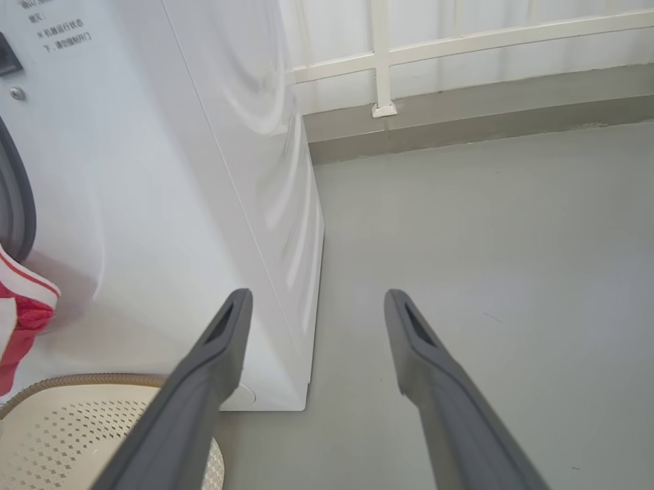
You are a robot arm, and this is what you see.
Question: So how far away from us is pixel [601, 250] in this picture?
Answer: 23.0 in

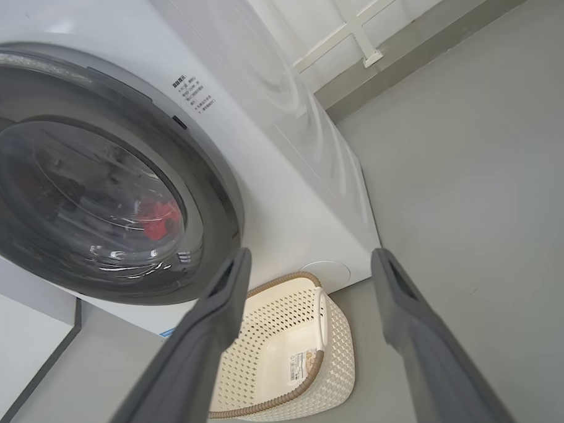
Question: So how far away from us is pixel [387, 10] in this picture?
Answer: 44.6 in

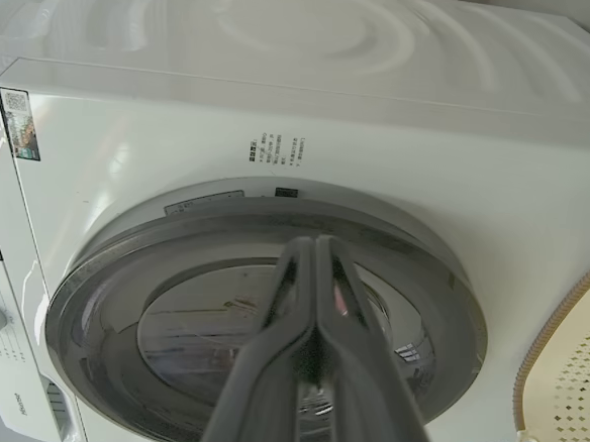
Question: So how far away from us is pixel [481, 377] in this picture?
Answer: 26.3 in

